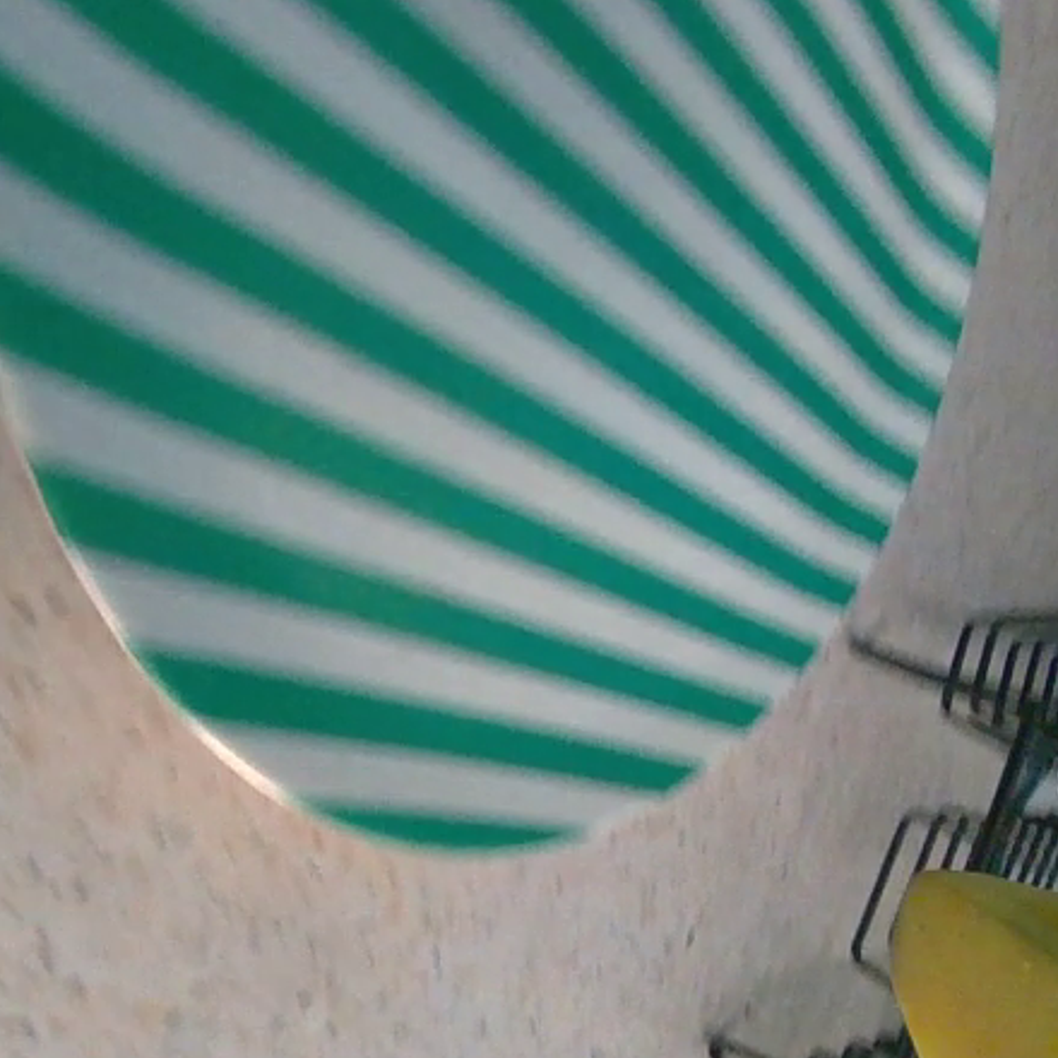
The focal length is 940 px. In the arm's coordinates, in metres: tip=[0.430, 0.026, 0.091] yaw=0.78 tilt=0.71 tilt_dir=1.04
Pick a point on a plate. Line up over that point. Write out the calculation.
Plate: pixel (458, 383)
Going straight down, the gripper lands at: (174, 720)
Gap right in the picture ≈ 0.057 m
Gap up in the picture ≈ 0.043 m
Picture right, in the arm's axes = (cos(yaw), sin(yaw)) = (cos(0.78), sin(0.78)) = (0.711, 0.703)
Picture up, in the arm's axes = (-sin(yaw), cos(yaw)) = (-0.703, 0.711)
Move = gap right × picture right + gap up × picture up = 0.057 × (0.711, 0.703) + 0.043 × (-0.703, 0.711) = (0.010, 0.071) m
Goal = tip + move = (0.430, 0.026) + (0.010, 0.071) = (0.440, 0.097) m
Distance to move = √(0.010² + 0.071²) = 0.072 m
Lined up before moving (within 0.02 m)? 0.072 ≥ 0.02, so no
